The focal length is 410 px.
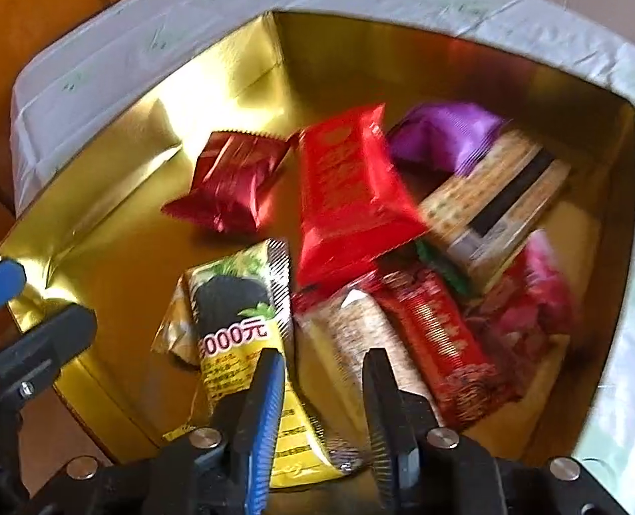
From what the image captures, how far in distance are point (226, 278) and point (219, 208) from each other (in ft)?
0.154

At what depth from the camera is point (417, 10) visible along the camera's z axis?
1.094 ft

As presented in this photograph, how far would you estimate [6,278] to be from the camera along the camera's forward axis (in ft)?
0.452

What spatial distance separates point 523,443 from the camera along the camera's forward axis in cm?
13.8

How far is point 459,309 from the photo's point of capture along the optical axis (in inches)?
6.49

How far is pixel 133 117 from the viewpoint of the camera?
0.232 metres

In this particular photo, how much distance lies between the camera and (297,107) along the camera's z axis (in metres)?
0.274

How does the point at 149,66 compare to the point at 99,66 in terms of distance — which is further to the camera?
the point at 99,66

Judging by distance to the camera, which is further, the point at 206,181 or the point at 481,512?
the point at 206,181

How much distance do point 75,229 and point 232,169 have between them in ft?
0.382

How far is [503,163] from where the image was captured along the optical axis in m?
0.195

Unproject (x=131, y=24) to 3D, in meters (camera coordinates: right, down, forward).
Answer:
(-0.251, -0.312, 0.443)

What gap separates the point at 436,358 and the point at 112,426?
0.431ft

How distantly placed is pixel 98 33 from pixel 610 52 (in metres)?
0.623

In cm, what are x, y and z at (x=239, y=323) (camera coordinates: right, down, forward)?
(-3.1, 2.6, 15.8)

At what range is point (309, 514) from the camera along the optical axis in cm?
13.9

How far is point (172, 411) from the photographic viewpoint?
0.171 metres

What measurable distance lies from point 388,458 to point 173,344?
120 mm

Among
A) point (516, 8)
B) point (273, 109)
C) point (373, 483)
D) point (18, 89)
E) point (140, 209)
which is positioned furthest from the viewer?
point (18, 89)

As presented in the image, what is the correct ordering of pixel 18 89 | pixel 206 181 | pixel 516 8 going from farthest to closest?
1. pixel 18 89
2. pixel 516 8
3. pixel 206 181

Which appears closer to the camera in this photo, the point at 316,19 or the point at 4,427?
the point at 4,427

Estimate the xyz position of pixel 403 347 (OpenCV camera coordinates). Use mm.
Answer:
(34, 35, 156)

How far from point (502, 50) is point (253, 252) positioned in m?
0.184
